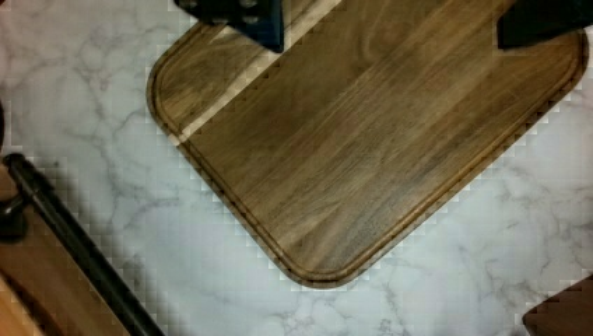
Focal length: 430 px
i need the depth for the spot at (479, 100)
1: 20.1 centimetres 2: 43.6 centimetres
2: 43.6 centimetres
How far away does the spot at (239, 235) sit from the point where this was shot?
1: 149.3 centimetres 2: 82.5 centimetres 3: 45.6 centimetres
3: 45.6 centimetres
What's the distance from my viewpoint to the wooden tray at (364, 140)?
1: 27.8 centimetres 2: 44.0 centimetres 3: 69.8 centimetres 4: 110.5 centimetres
2: 44.0 centimetres
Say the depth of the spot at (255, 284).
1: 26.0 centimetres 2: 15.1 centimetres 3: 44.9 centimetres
3: 44.9 centimetres
